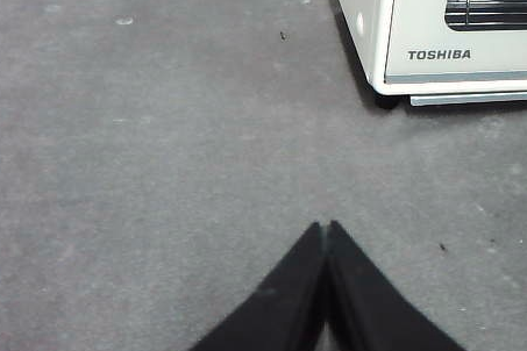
- How far should the hand move laterally to line up with the cream-white oven?
- Right: 0.091m.
- What is the forward (approach-axis) distance from the jaw tips to the cream-white oven?
- Roughly 0.220m.
- In the wrist cam view, is the cream-white oven up or down from where the gripper points, and by how much?
- Up: 0.013m.
